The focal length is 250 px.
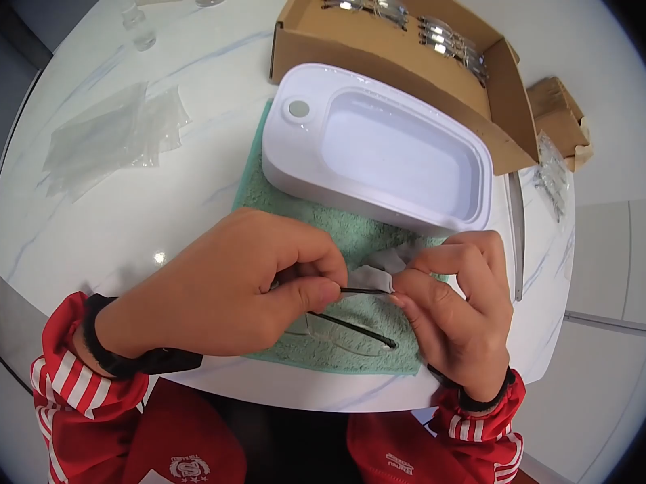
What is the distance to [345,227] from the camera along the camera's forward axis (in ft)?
0.77

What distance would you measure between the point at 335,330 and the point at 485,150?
0.776 ft

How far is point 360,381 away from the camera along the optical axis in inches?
9.51

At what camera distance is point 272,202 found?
221mm

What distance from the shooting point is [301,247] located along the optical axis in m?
0.14

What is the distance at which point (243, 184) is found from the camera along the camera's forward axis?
0.21m

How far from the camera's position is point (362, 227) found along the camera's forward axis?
0.24 meters

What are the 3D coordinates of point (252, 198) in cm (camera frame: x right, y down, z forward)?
(-6.4, -3.9, 21.6)

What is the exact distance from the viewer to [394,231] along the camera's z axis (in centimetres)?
24.7

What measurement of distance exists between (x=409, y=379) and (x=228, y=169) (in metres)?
0.31

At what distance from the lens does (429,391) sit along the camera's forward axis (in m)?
0.26

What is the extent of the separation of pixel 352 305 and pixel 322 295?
9.5 cm

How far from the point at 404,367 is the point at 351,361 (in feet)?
0.23

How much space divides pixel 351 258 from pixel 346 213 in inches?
1.67

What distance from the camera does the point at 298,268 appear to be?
16.9 cm

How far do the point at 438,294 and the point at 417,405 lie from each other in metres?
0.23

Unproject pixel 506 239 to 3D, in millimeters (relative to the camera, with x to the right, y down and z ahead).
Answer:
(282, -5, 303)

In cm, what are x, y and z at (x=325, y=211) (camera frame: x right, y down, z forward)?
(0.2, -2.9, 23.1)
